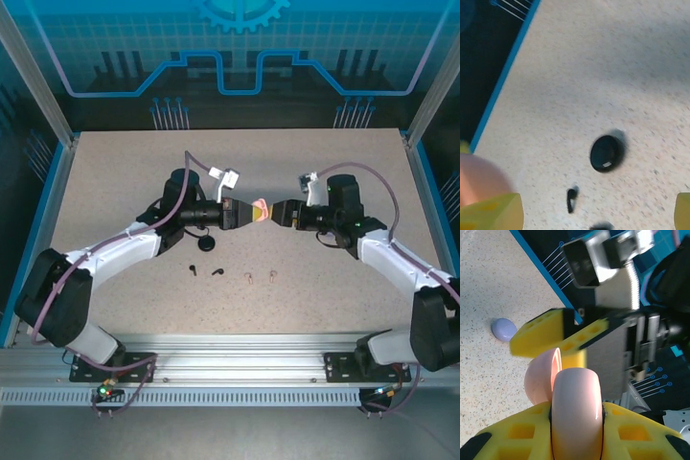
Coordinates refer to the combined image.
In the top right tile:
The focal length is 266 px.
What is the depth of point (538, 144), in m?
0.480
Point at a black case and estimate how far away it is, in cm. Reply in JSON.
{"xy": [607, 153], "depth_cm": 32.8}
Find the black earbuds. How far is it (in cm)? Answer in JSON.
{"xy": [572, 198], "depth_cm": 36.8}
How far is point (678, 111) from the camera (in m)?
0.299
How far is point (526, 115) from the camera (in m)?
0.550
